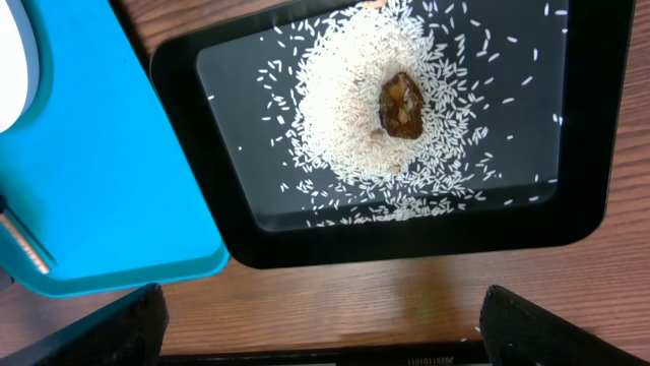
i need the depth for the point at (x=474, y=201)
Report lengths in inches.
10.2 in

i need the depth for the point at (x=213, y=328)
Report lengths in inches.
15.6 in

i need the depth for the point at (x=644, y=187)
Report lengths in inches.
9.1 in

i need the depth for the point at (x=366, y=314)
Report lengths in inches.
13.3 in

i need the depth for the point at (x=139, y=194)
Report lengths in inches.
12.5 in

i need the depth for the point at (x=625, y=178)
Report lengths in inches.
9.1 in

